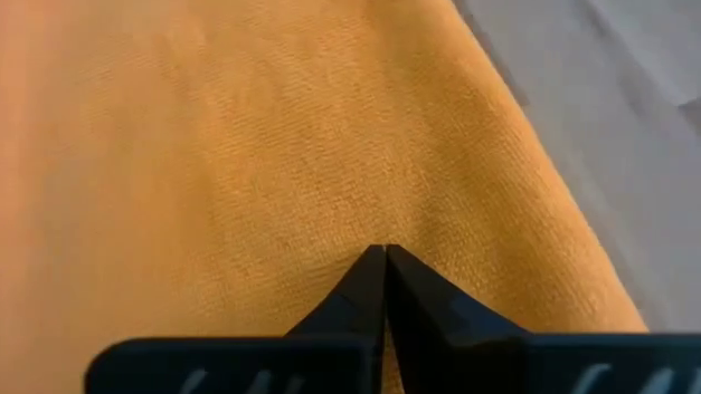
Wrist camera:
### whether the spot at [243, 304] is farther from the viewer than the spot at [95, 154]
no

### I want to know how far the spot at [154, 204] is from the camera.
120 mm

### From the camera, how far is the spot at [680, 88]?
121 mm

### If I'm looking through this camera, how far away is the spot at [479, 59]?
121 mm

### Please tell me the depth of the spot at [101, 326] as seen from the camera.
109 mm

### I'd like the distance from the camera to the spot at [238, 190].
119 mm

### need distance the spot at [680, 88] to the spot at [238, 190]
152 mm

